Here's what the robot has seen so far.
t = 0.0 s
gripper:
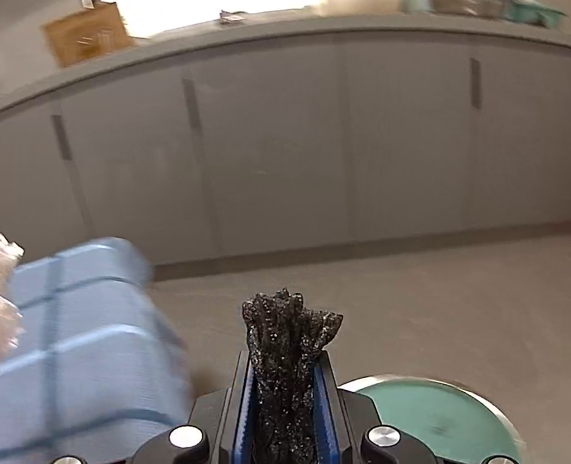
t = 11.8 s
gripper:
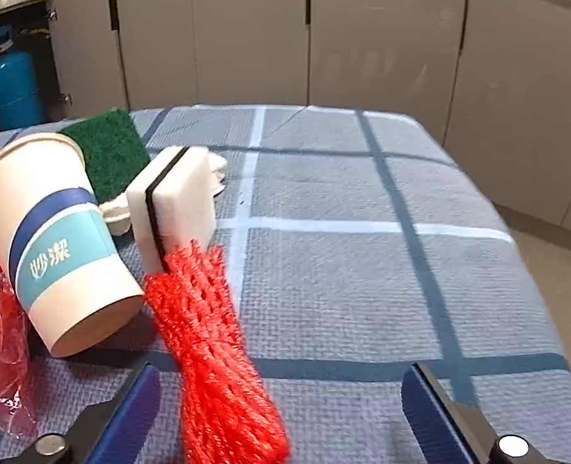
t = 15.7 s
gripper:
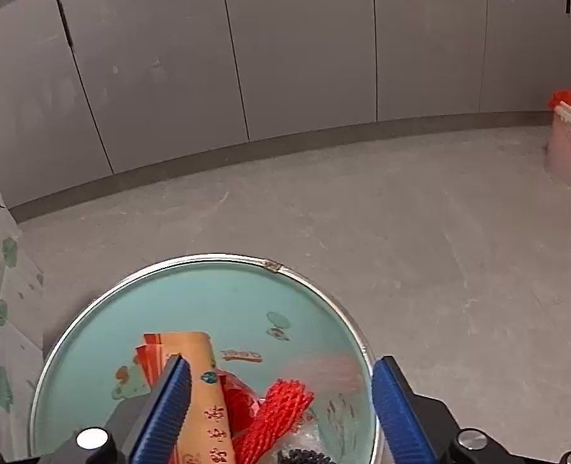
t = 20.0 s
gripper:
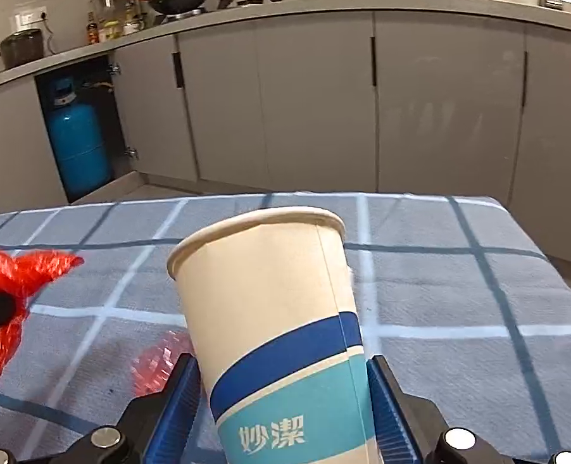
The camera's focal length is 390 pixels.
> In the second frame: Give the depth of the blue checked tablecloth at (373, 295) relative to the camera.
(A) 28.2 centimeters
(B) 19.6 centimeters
(B)
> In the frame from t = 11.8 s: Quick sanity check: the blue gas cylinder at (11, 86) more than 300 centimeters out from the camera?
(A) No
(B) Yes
(A)
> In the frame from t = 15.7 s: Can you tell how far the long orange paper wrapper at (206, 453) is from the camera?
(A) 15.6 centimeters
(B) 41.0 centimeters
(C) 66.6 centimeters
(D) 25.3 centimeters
(D)
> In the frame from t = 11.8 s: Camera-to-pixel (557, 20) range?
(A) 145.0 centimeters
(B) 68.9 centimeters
(B)
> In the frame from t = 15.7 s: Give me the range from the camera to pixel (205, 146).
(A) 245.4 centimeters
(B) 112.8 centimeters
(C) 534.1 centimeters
(B)
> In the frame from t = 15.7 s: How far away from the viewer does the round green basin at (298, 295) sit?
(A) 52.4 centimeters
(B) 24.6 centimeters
(B)
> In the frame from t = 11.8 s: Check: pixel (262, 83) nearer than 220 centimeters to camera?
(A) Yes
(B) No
(A)
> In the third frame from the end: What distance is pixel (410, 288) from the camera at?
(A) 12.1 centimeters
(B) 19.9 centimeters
(B)
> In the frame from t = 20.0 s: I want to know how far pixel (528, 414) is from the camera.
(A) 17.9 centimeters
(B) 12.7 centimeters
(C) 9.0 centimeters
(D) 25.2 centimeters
(A)
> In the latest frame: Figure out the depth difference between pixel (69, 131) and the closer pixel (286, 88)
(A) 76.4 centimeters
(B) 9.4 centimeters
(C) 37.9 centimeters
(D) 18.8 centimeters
(C)
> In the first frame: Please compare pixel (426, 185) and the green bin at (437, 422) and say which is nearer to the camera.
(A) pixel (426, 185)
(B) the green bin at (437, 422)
(B)
